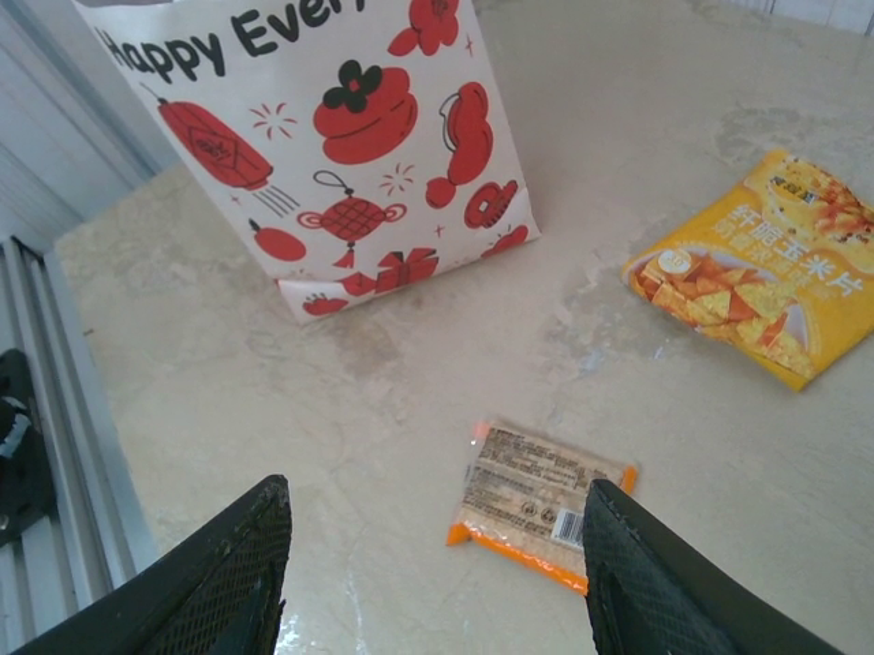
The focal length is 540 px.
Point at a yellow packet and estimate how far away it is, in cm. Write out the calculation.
Location: (765, 266)
Edges: (716, 202), (839, 358)
Apparent size = √((839 − 716)² + (358 − 202)²) = 199 px
True size ≈ 13.0 cm
Distance from the camera = focal length × true size ÷ apparent size = 540 × 13.0 ÷ 199 = 35.3 cm
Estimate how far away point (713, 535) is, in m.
0.281
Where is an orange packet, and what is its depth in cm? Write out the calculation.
Location: (546, 504)
Edges: (517, 561), (560, 443)
Apparent size = √((560 − 517)² + (561 − 443)²) = 126 px
True size ≈ 7.0 cm
Distance from the camera = focal length × true size ÷ apparent size = 540 × 7.0 ÷ 126 = 30.0 cm
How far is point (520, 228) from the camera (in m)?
0.409
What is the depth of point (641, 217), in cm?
41.5
